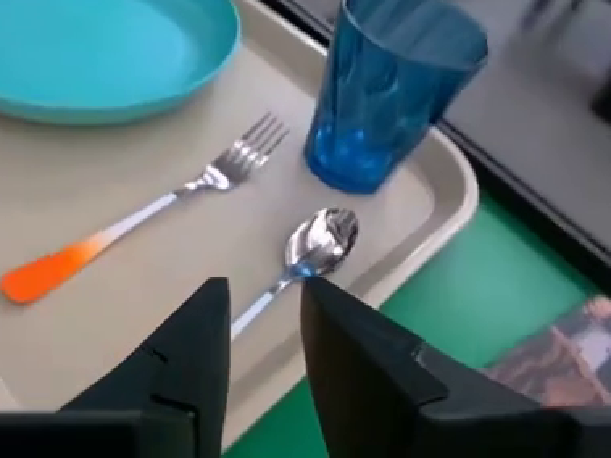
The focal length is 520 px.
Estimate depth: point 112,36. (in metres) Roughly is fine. Estimated at 0.36 metres.
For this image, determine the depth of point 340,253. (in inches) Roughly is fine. Roughly 12 inches.
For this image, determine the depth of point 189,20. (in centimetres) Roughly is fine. The camera is 40 centimetres from point 189,20.
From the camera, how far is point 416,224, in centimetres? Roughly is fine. Maybe 36 centimetres.
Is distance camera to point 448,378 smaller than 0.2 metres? Yes
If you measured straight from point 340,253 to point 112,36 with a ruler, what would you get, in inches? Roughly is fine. ~9 inches
